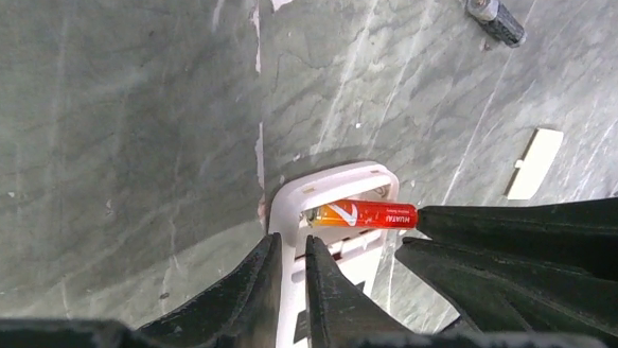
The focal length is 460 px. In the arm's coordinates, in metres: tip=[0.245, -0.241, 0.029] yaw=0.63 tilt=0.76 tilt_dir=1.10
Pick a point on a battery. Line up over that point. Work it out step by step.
Battery: at (345, 213)
Where the gripper would land: (258, 216)
Gap right in the image ≈ 0.025 m
Gap up in the image ≈ 0.000 m
Image right, in the arm's axes = (cos(yaw), sin(yaw)) = (cos(0.63), sin(0.63)) = (0.808, 0.589)
Image up, in the arm's axes = (-sin(yaw), cos(yaw)) = (-0.589, 0.808)
Move = gap right · image right + gap up · image up = 0.025 · (0.808, 0.589) + 0.000 · (-0.589, 0.808) = (0.020, 0.015) m
Goal = tip + move = (0.245, -0.241) + (0.020, 0.015) = (0.265, -0.226) m
Length of the move = √(0.020² + 0.015²) = 0.025 m
Lined up already (within 0.02 m)? 0.025 ≥ 0.02, so no
